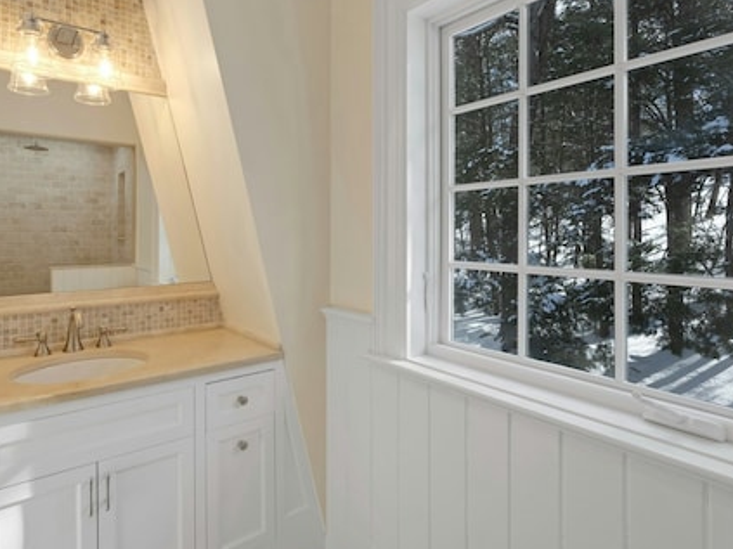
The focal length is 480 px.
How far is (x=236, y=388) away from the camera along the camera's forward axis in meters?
1.75

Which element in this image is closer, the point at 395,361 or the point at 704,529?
the point at 704,529

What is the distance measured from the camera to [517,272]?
1.51 meters

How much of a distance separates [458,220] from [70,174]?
5.11 feet

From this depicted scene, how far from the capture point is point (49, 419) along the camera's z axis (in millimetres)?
1318

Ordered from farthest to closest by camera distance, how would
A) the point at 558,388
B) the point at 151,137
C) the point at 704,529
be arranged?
the point at 151,137
the point at 558,388
the point at 704,529

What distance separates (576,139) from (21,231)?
6.41ft

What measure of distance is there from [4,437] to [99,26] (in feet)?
5.18

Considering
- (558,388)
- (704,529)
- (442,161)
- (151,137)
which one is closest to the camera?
(704,529)

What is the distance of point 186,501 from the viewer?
165 cm

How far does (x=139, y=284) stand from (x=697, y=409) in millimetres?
1897

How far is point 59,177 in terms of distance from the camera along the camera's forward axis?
1818mm

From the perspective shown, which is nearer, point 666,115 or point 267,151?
point 666,115

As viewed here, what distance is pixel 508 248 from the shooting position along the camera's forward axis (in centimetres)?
154

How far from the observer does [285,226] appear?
181cm

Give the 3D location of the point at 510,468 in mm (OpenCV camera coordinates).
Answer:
(374, 516, 1414)

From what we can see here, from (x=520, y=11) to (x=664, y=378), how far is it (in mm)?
1047

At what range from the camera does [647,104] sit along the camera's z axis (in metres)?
1.23

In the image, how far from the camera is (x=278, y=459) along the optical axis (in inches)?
75.2

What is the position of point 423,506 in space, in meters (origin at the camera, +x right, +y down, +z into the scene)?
(0.17, 0.75, 1.67)

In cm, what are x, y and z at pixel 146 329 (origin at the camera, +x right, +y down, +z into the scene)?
(-95, 24, 199)

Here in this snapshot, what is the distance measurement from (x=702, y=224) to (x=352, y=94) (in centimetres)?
114

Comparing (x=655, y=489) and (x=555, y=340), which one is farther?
(x=555, y=340)
